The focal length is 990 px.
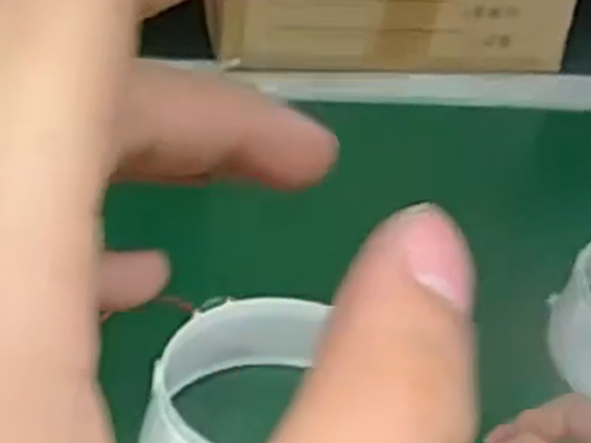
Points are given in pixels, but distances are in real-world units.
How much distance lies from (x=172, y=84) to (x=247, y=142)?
0.054 feet

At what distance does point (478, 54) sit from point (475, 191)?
0.121m

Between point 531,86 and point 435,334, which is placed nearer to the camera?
point 435,334

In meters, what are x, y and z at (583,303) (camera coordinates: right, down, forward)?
(0.155, 0.043, 0.527)

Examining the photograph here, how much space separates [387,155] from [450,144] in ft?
0.178

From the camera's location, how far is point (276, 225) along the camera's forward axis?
79.7 centimetres

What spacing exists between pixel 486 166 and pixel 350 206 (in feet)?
0.396

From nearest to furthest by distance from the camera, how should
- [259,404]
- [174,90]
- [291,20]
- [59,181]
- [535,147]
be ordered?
[59,181] < [174,90] < [259,404] < [291,20] < [535,147]

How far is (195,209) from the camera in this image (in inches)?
30.03

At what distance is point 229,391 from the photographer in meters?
0.523

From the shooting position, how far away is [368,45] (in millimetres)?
748

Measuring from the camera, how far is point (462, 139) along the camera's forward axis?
819 millimetres

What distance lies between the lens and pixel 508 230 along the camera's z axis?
83.3 centimetres

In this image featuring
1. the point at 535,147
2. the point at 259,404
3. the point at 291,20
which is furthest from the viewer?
the point at 535,147

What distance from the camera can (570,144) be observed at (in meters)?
0.808

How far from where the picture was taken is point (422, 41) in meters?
0.757

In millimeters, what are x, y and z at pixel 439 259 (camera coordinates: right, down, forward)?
(18, 5, 125)

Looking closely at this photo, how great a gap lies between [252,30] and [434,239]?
62.9 cm

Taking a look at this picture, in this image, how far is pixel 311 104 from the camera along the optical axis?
0.769 m

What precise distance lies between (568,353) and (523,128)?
0.321m

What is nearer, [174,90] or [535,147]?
[174,90]

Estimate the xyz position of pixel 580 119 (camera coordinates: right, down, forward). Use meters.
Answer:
(0.236, -0.085, 0.802)

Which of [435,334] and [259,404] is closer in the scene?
[435,334]
